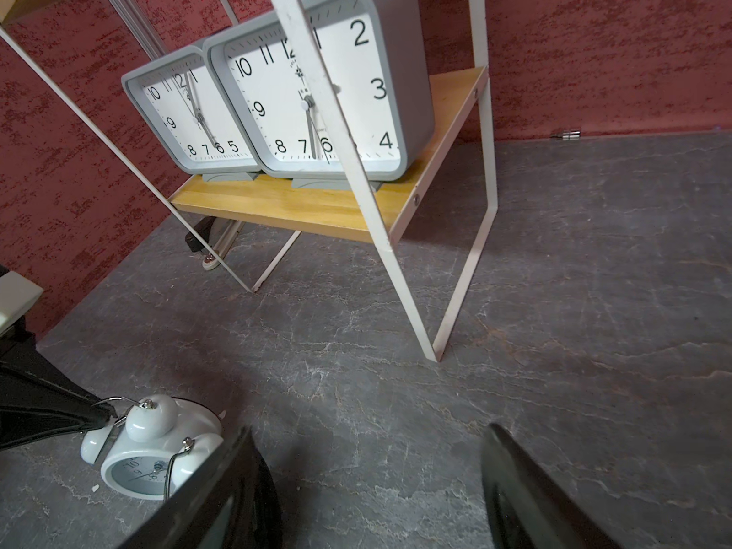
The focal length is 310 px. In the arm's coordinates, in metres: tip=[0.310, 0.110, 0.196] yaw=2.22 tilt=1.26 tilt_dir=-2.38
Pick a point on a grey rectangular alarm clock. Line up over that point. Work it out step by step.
Grey rectangular alarm clock: pixel (275, 96)
Where the gripper would land: (450, 531)
Gap right in the image ≈ -0.053 m
Gap up in the image ≈ 0.208 m
Image right, in the arm's axes = (cos(yaw), sin(yaw)) = (cos(2.22), sin(2.22)) = (-0.605, 0.797)
Image up, in the arm's axes = (-sin(yaw), cos(yaw)) = (-0.797, -0.605)
Move = gap right * image right + gap up * image up = -0.053 * (-0.605, 0.797) + 0.208 * (-0.797, -0.605) = (-0.134, -0.168) m
Target = tip + move = (0.310, 0.110) + (-0.134, -0.168) = (0.176, -0.058) m
Distance to move = sqrt((-0.134)^2 + (-0.168)^2) = 0.215 m
Lined up already (within 0.02 m)? 0.215 >= 0.02, so no
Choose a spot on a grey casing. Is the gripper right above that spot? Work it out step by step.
Grey casing: pixel (397, 58)
Where the gripper would land: (450, 531)
Gap right in the image ≈ 0.035 m (as if seen from straight overhead; perspective puts the point's pixel left of the landing spot)
Gap up in the image ≈ 0.153 m
Image right, in the arm's axes = (cos(yaw), sin(yaw)) = (cos(2.22), sin(2.22)) = (-0.605, 0.797)
Image up, in the arm's axes = (-sin(yaw), cos(yaw)) = (-0.797, -0.605)
Move = gap right * image right + gap up * image up = 0.035 * (-0.605, 0.797) + 0.153 * (-0.797, -0.605) = (-0.143, -0.065) m
Target = tip + move = (0.310, 0.110) + (-0.143, -0.065) = (0.167, 0.045) m
Distance to move = sqrt((-0.143)^2 + (-0.065)^2) = 0.157 m
Lined up (within 0.02 m)? 0.157 >= 0.02, so no
